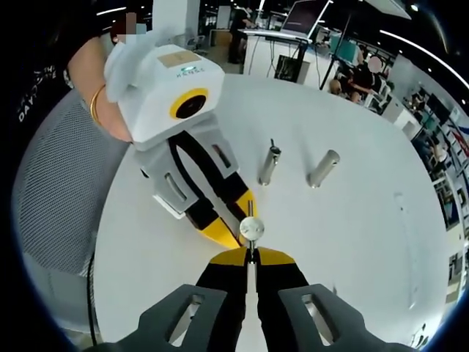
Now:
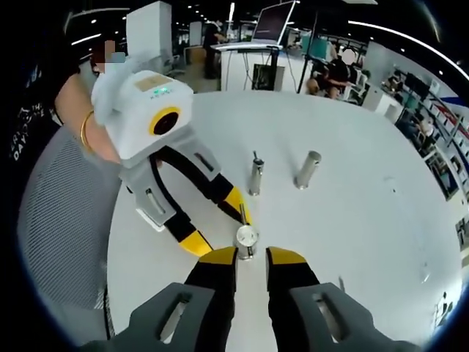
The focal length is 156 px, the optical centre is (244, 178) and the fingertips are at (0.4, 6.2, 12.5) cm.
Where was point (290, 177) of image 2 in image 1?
[304, 173]
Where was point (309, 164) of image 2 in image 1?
[326, 163]
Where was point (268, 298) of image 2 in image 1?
[257, 299]
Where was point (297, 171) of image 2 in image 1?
[312, 169]
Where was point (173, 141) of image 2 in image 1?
[192, 127]
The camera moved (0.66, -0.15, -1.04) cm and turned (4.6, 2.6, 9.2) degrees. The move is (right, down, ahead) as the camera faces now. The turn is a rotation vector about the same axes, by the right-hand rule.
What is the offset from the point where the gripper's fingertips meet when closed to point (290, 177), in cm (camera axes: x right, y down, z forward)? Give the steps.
Same point in image 1: (304, 173)
Lens distortion: small
Without the rotation = (304, 173) rotated by (-4.6, -2.6, -9.2) degrees = (295, 177)
Disparity in x = 295 - 290 = 5 px, too small to triangulate
Estimated depth ≈ 25.1 cm
Right of the camera ≈ 7.7 cm
Down from the camera ≈ -0.3 cm
Offset = (right, down, depth) - fingertips = (7.7, -0.3, 25.1) - (0.4, 6.2, 12.5) = (7.3, -6.5, 12.6) cm
If I closed now, would that point be between the fingertips? no
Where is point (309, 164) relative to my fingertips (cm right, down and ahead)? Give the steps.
Same point in image 1: (326, 163)
Lens distortion: small
Without the rotation = (326, 163) rotated by (-4.6, -2.6, -9.2) degrees = (314, 164)
Disparity in x = 314 - 309 = 5 px, too small to triangulate
Estimated depth ≈ 19.9 cm
Right of the camera ≈ 8.9 cm
Down from the camera ≈ -1.9 cm
Offset = (right, down, depth) - fingertips = (8.9, -1.9, 19.9) - (0.4, 6.2, 12.5) = (8.5, -8.1, 7.4) cm
If I closed now, would that point be between the fingertips? no
